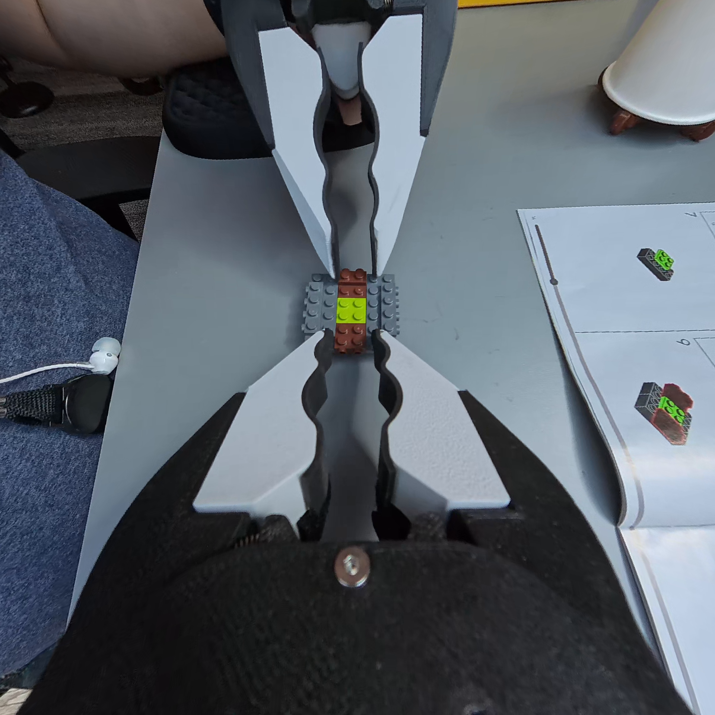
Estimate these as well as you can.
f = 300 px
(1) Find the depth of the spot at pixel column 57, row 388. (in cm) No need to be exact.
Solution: 14 centimetres
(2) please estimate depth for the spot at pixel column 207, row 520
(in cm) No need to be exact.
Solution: 6 centimetres
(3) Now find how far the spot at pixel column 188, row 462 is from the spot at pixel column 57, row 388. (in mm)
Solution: 119 millimetres
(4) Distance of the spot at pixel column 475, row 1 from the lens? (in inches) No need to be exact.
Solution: 12 inches
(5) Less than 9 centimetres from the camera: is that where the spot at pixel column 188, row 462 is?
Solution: yep
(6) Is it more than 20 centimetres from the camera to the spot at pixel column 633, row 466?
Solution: nope
